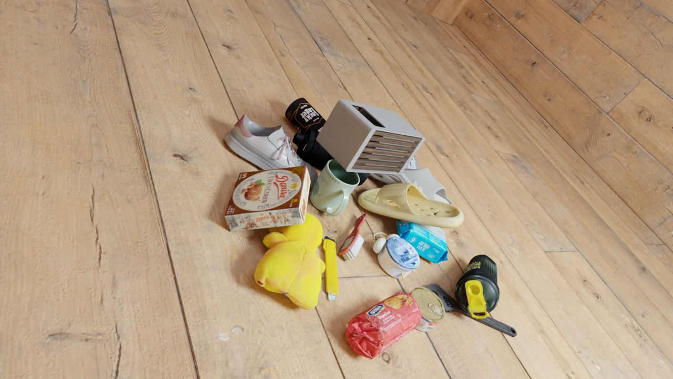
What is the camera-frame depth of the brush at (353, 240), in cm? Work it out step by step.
Opposite edges: (366, 214), (341, 257)
Physical size across the line of sight ≈ 11.2 cm
Size in pixels = √((366 - 341)² + (257 - 214)²) = 50 px
Focal length ≈ 480 px
Distance = focal length × physical size / size in pixels = 480 × 11.2 / 50 = 107.5 cm
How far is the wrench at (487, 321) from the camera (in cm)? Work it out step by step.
Opposite edges: (426, 286), (514, 336)
Physical size across the line of sight ≈ 23.5 cm
Size in pixels = √((514 - 426)² + (336 - 286)²) = 101 px
Distance = focal length × physical size / size in pixels = 480 × 23.5 / 101 = 111.7 cm
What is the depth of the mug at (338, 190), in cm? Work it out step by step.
Opposite edges: (344, 169), (320, 211)
Physical size across the line of sight ≈ 10.8 cm
Size in pixels = √((344 - 320)² + (211 - 169)²) = 48 px
Distance = focal length × physical size / size in pixels = 480 × 10.8 / 48 = 108.0 cm
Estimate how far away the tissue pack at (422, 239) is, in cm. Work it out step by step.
Opposite edges: (398, 234), (446, 244)
Physical size across the line of sight ≈ 12.2 cm
Size in pixels = √((446 - 398)² + (244 - 234)²) = 49 px
Distance = focal length × physical size / size in pixels = 480 × 12.2 / 49 = 119.5 cm
